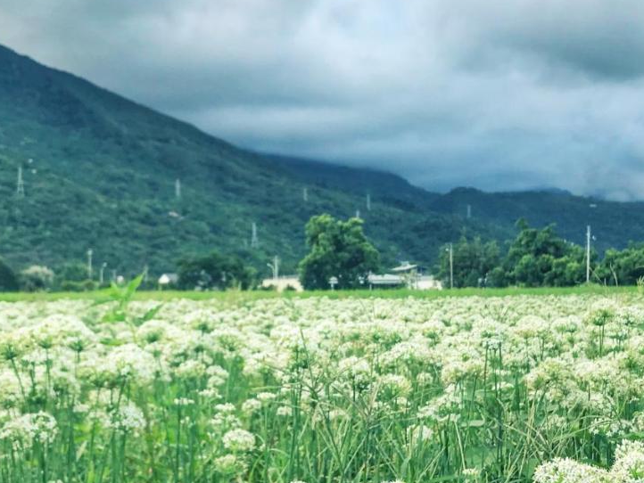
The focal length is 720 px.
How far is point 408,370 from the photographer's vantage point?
5957mm

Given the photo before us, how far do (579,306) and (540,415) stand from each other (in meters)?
7.24

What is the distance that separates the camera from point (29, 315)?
15411 millimetres

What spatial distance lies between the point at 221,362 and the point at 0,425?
3.72 m

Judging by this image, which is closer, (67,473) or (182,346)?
(67,473)

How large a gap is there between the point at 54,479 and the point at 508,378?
3.54m

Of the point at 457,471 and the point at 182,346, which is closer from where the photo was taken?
the point at 457,471

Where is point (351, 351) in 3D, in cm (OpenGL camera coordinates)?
(26, -97, -622)

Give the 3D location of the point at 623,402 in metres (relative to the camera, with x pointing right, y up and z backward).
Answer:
(2.08, -1.11, -4.74)

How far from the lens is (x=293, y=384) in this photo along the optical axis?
495cm

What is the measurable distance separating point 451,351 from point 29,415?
2967mm

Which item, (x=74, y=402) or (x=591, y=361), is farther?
(x=74, y=402)

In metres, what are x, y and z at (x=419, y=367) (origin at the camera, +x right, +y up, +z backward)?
(0.85, -1.11, -6.17)

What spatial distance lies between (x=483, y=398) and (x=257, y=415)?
2442 millimetres

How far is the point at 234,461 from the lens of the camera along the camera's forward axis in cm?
454

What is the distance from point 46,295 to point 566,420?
104 ft

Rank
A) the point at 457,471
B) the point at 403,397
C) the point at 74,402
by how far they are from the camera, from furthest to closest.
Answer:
the point at 74,402 > the point at 403,397 > the point at 457,471

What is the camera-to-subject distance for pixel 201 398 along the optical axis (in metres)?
6.81

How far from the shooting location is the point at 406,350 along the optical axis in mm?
5426

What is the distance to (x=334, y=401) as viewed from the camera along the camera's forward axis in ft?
17.6

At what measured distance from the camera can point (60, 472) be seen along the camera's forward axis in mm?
5085

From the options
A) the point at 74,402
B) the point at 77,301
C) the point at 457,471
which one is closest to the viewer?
the point at 457,471

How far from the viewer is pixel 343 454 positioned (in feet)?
15.4
